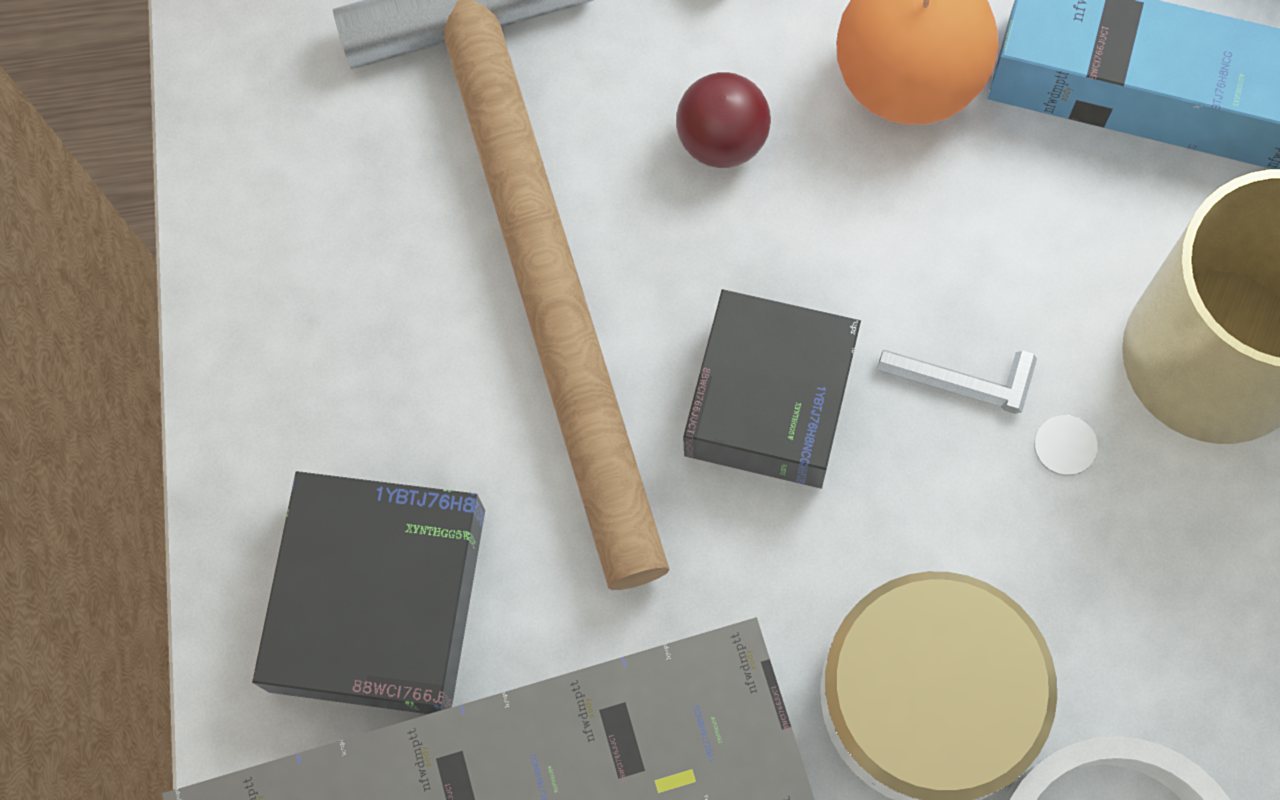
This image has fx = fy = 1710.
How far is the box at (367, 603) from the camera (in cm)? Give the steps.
Real span ≈ 8.5 cm
Endpoints: (350, 703), (388, 482)
Span in pixels = √((388 - 350)² + (703 - 482)²) = 224 px
Depth = focal length × real span / span in pixels = 1710 × 8.5 / 224 = 64.9 cm
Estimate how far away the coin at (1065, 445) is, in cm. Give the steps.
Real span ≈ 2.5 cm
Endpoints: (1034, 445), (1097, 445)
Span in pixels = 1097 - 1034 = 63 px
Depth = focal length × real span / span in pixels = 1710 × 2.5 / 63 = 67.9 cm
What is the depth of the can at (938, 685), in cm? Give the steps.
Real span ≈ 8.5 cm
Endpoints: (821, 685), (1056, 685)
Span in pixels = 1056 - 821 = 235 px
Depth = focal length × real span / span in pixels = 1710 × 8.5 / 235 = 61.9 cm
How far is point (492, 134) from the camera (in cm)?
71.2
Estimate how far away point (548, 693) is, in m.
0.632
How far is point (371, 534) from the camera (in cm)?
65.8
